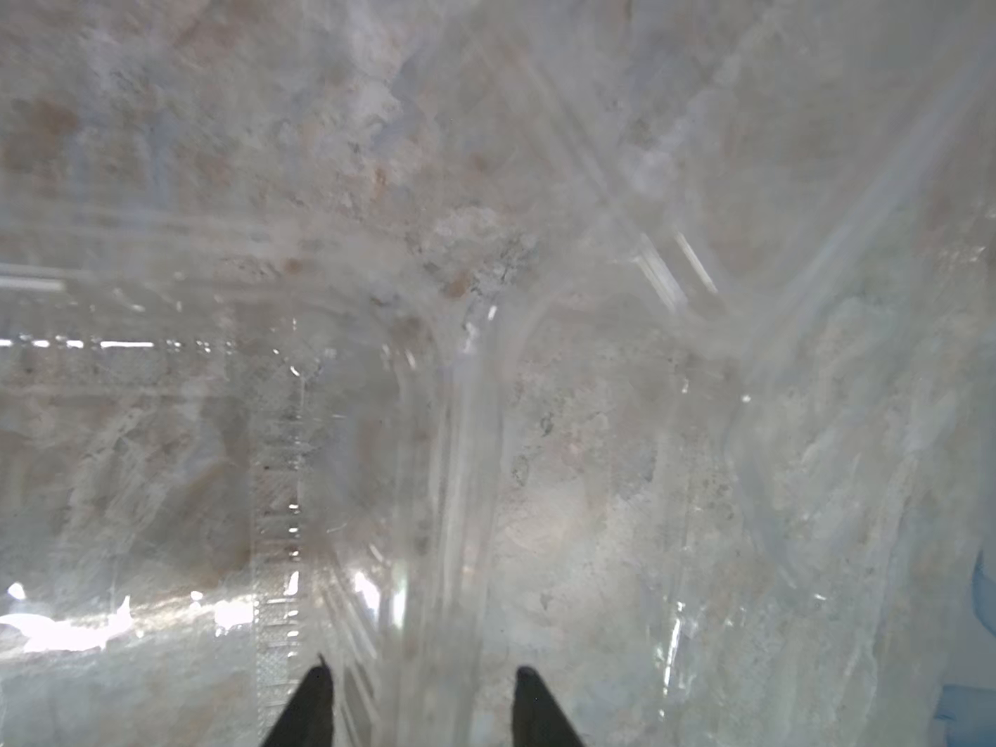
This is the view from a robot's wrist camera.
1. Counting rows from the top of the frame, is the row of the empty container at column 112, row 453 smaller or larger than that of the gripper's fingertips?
Smaller
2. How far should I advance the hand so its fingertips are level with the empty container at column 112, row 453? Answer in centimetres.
3.0 centimetres
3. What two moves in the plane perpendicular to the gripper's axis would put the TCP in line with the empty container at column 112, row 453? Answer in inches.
Left: 2.9 inches; up: 1.3 inches
